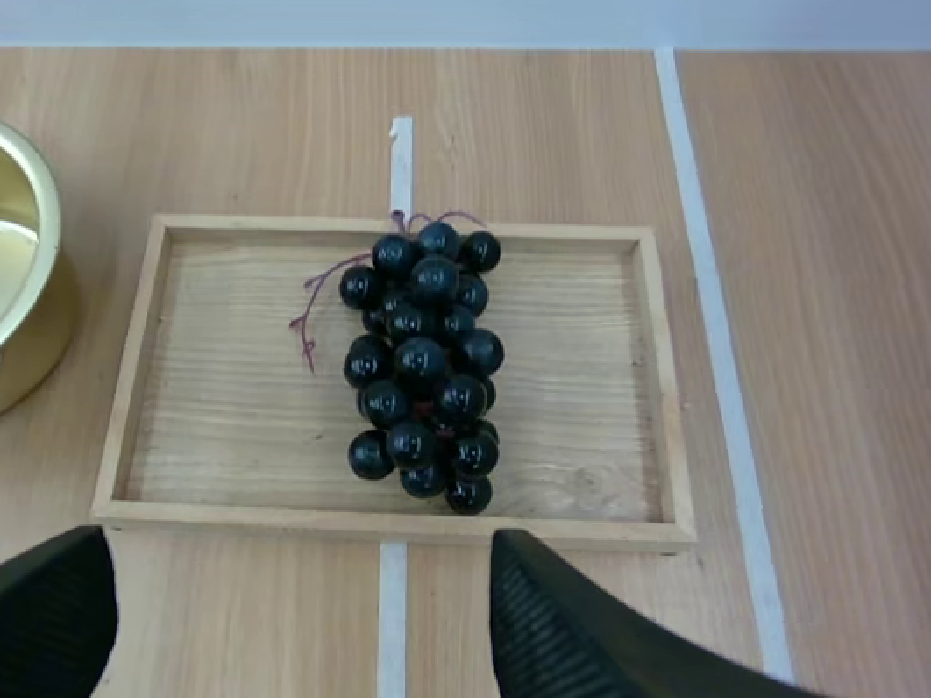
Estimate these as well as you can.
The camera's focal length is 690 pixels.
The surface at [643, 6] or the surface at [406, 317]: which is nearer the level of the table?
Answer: The surface at [643, 6]
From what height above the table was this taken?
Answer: 31.7 cm
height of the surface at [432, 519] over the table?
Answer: 2.3 cm
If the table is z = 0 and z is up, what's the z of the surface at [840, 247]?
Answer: 0.0 cm
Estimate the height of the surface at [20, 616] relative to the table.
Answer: 22.5 cm
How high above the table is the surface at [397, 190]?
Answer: 0.0 cm
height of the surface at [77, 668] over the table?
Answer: 20.7 cm
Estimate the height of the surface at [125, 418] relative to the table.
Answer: 2.4 cm
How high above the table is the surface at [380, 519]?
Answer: 2.2 cm
